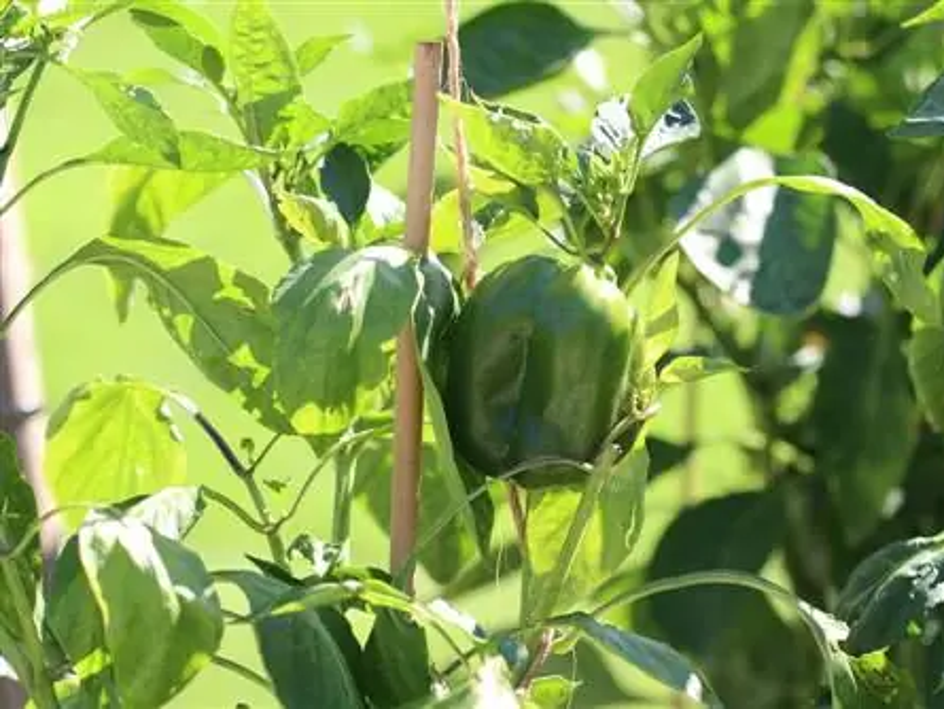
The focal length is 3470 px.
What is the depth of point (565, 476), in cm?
137.2
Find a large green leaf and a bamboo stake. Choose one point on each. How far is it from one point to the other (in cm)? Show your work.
Large green leaf: at (200, 313), depth ≈ 141.8 cm
Bamboo stake: at (408, 340), depth ≈ 135.5 cm
Gap in the image plane ≈ 8.8 cm
Depth gap = 141.8 − 135.5 = 6.3 cm
Distance = √(gap in the image plane² + depth gap²) = √(8.8² + 6.3²) = 10.8 cm
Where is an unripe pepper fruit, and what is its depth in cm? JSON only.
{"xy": [542, 368], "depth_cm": 134.8}
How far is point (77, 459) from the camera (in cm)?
146.8
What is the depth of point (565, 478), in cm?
137.4
